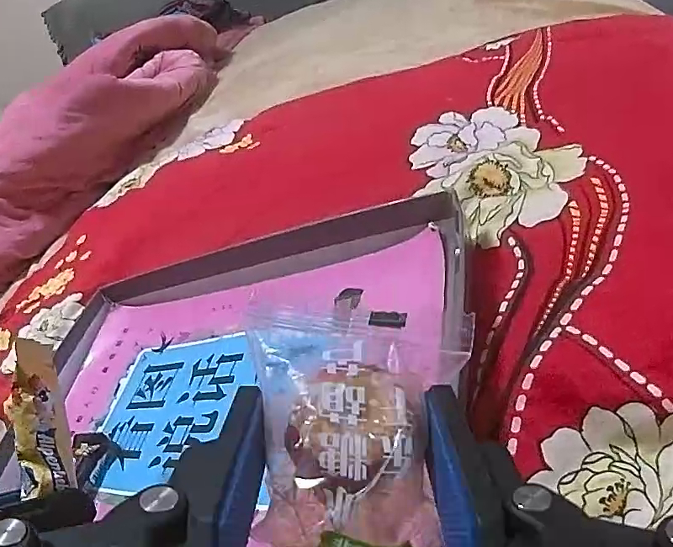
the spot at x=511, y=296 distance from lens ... 237 mm.
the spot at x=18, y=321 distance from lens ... 483 mm.
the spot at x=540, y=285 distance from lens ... 230 mm.
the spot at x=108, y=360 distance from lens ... 361 mm.
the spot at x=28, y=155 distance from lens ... 733 mm.
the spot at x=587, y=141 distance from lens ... 306 mm.
